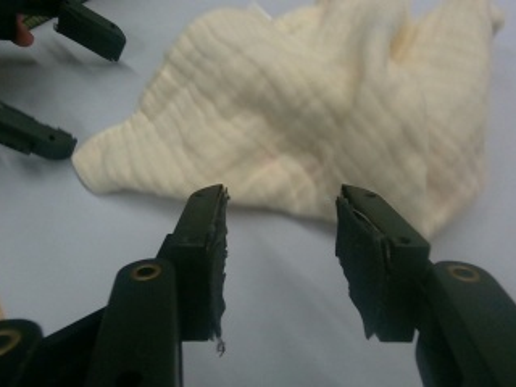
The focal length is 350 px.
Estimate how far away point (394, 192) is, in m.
0.119
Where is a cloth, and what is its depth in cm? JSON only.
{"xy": [315, 105], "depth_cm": 13.0}
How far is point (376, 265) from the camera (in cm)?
7.4
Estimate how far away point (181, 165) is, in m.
0.160
